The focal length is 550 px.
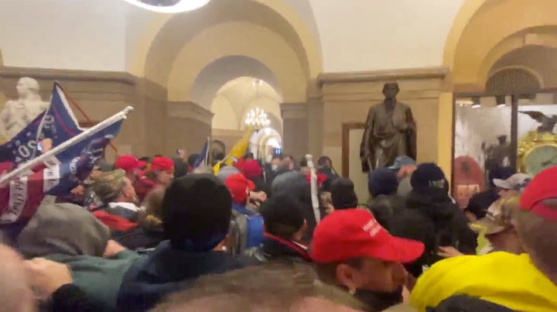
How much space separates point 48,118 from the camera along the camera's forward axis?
10.4ft

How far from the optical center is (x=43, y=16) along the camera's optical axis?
1031 centimetres

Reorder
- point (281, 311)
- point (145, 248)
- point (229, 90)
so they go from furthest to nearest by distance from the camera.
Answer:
point (229, 90) → point (145, 248) → point (281, 311)

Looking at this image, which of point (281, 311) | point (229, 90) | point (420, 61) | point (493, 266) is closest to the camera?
point (281, 311)

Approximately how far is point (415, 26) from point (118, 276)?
27.5 ft

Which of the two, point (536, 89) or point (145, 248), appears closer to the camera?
point (145, 248)

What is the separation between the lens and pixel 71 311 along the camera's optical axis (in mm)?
1579

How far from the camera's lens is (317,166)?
802 cm

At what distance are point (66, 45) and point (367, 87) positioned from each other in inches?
226

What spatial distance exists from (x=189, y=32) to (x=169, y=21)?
1.05m

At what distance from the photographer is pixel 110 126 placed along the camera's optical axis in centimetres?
303

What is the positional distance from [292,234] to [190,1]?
7.04 metres

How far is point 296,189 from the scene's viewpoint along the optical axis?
11.9 feet

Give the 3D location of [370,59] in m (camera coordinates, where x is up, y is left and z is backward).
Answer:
(1.68, -1.59, -9.52)

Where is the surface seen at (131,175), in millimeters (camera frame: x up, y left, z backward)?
(-174, 1321, -4941)

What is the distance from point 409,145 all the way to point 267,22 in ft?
17.9

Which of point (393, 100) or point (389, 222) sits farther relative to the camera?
point (393, 100)

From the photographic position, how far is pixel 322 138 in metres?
10.1

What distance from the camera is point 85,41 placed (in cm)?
1052

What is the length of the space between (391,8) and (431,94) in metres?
1.64

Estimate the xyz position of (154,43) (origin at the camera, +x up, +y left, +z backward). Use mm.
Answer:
(2293, 2538, -11211)

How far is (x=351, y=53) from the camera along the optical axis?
31.7ft

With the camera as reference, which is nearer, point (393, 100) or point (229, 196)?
point (229, 196)
